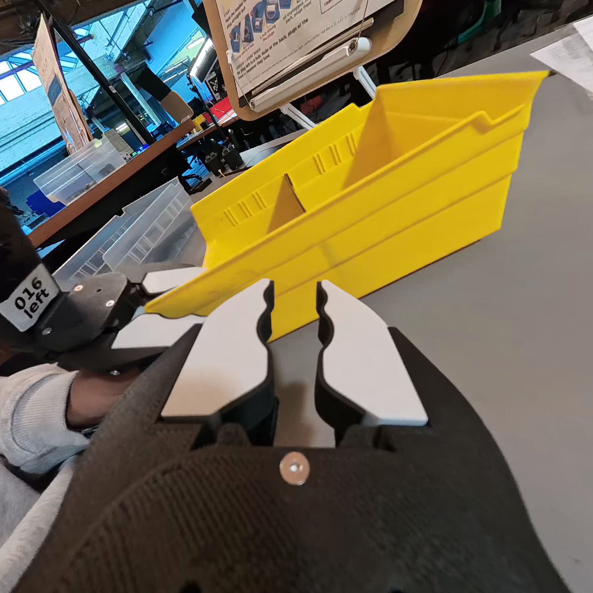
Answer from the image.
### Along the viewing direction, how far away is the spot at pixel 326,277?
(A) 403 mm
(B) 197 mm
B

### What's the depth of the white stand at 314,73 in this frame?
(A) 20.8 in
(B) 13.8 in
B

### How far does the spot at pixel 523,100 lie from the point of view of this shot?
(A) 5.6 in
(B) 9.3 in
A

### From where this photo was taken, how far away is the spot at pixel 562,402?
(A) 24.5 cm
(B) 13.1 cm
B

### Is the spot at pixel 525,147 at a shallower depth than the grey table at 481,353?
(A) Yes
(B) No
B

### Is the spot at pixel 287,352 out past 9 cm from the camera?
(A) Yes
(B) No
A

